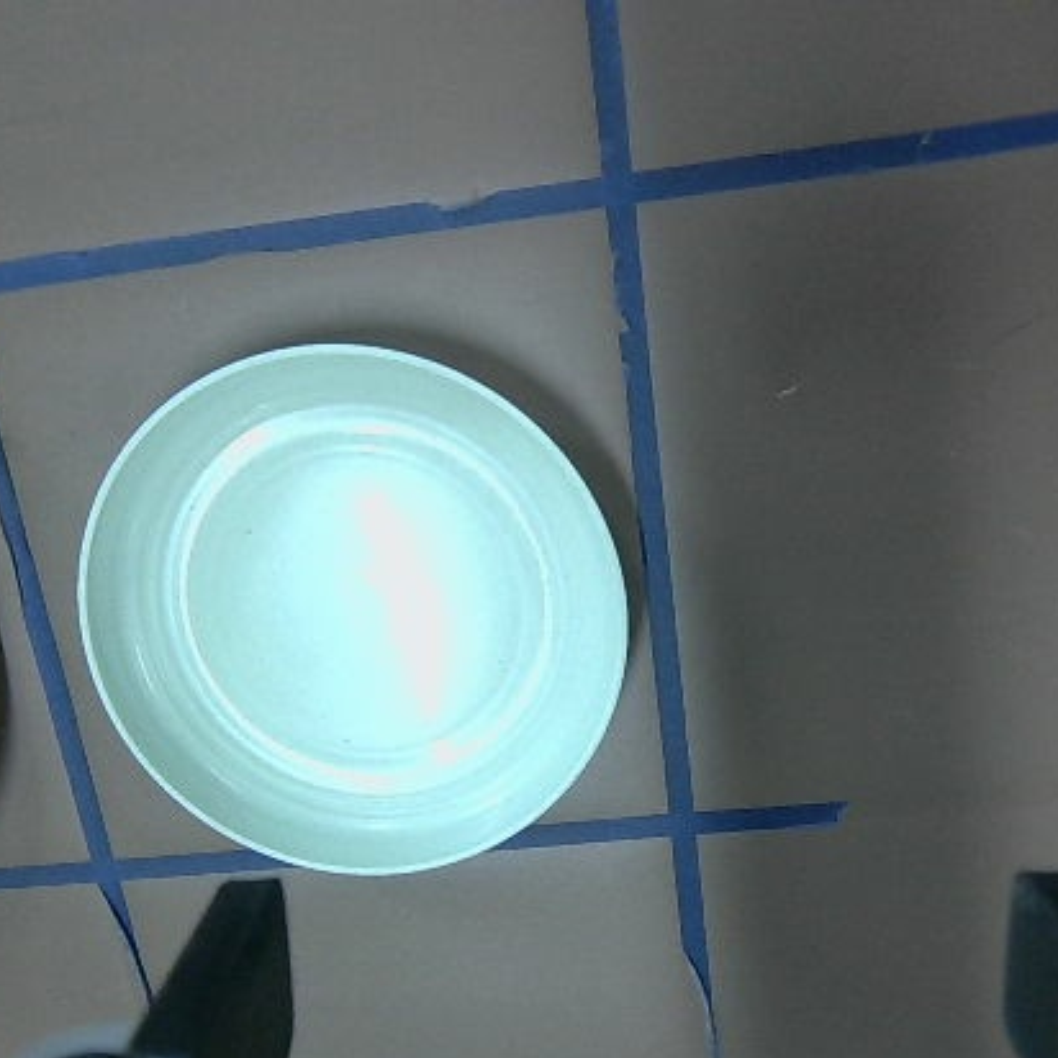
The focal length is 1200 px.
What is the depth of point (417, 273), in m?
0.412
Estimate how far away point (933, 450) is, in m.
0.418
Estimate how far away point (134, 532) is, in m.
0.430
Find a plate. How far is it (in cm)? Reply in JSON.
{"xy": [353, 584], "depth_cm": 44.0}
